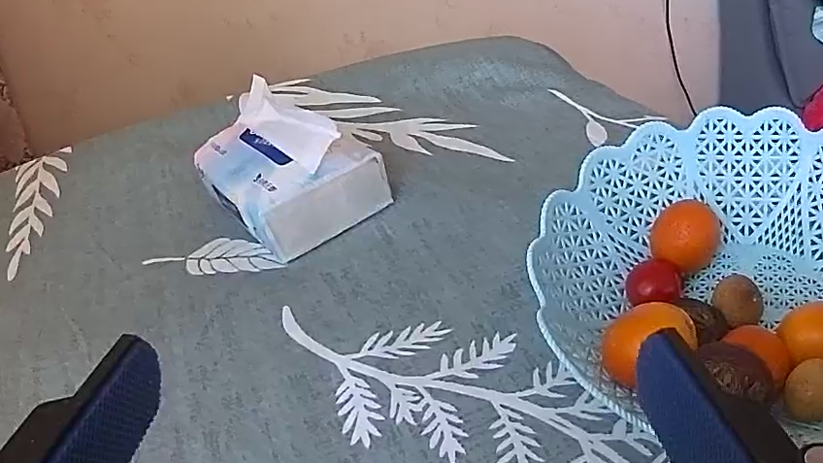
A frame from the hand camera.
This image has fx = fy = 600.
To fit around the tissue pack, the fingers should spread 0.084 metres.
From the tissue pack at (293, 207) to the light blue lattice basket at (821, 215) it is 0.312 metres.
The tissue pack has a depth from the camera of 0.362 metres.
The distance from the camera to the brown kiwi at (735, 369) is 0.188 metres.
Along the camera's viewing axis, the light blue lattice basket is 0.270 metres out.
